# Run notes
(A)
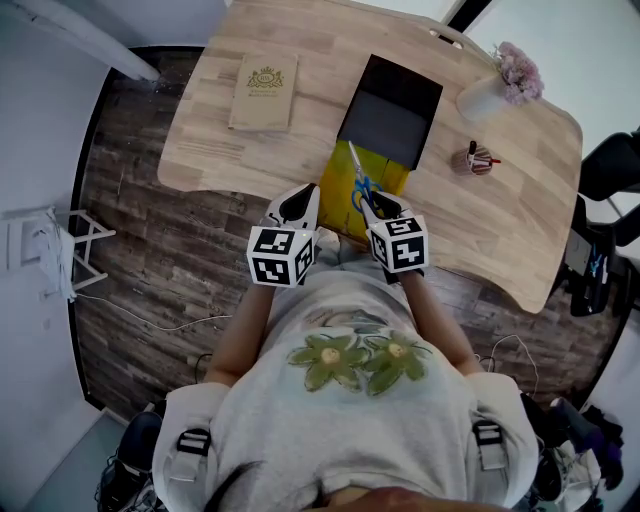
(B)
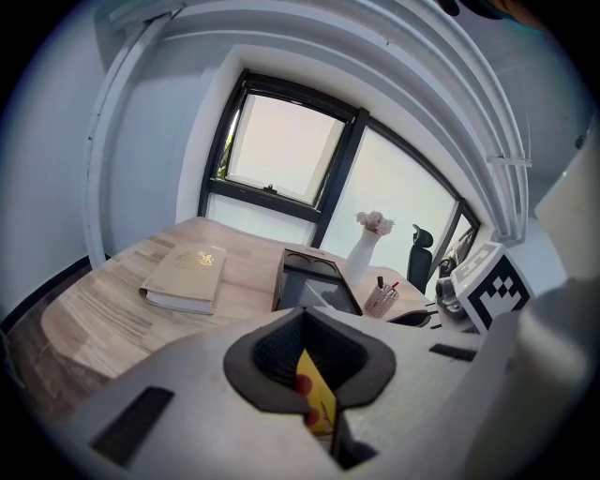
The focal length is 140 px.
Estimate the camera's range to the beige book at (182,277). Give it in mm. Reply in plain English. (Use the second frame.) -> The camera sees the beige book at (182,277) at a depth of 250 mm.
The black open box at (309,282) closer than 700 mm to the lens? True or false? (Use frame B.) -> True.
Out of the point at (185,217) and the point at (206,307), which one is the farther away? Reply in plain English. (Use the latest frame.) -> Of the point at (185,217) and the point at (206,307), the one with the larger depth is the point at (185,217).
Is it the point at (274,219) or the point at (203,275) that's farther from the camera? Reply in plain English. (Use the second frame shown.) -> Of the point at (274,219) and the point at (203,275), the one sitting further away is the point at (274,219).
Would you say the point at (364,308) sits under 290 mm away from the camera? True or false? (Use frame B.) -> False.
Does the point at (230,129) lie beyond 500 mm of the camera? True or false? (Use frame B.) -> True.
